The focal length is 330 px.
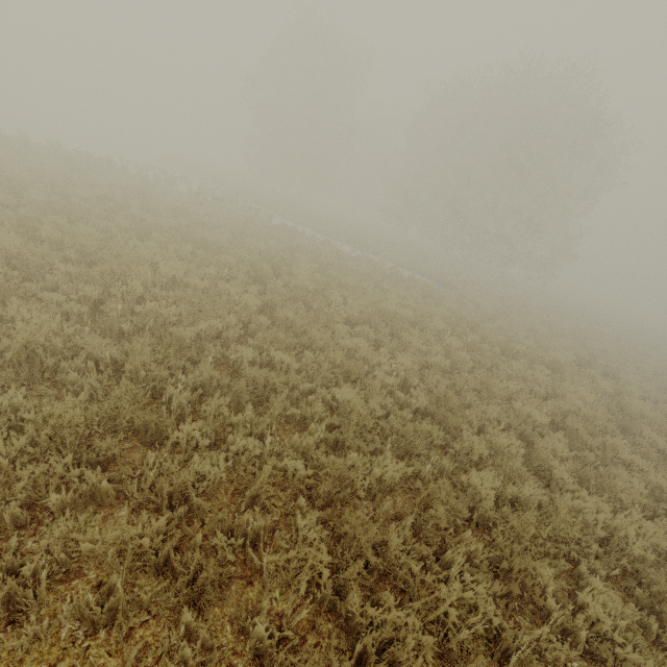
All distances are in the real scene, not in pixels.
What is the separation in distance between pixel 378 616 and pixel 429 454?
2438 millimetres

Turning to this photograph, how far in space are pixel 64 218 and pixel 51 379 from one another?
22.5ft

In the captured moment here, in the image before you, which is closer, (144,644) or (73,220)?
(144,644)

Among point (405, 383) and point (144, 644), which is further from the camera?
point (405, 383)

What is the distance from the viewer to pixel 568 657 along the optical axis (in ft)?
10.7

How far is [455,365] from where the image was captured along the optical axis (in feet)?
27.5

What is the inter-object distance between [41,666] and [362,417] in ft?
12.3

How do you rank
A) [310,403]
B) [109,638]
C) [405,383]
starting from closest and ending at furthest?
[109,638] < [310,403] < [405,383]

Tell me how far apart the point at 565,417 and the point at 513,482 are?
4124 millimetres

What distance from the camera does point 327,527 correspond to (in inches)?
150

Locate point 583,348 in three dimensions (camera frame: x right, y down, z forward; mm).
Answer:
(11881, 719, 15875)

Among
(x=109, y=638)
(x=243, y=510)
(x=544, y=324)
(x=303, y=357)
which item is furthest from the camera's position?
(x=544, y=324)

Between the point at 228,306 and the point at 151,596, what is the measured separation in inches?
208

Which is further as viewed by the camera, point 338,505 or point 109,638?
point 338,505

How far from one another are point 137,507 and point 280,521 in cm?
147

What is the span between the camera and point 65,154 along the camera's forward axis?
17812 millimetres

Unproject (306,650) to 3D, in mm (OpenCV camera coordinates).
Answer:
(-220, 2624, 2758)

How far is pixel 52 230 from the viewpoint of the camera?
24.2ft

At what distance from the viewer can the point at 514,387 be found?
25.7ft

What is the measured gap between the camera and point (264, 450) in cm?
415

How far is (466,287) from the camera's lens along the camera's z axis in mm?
21844
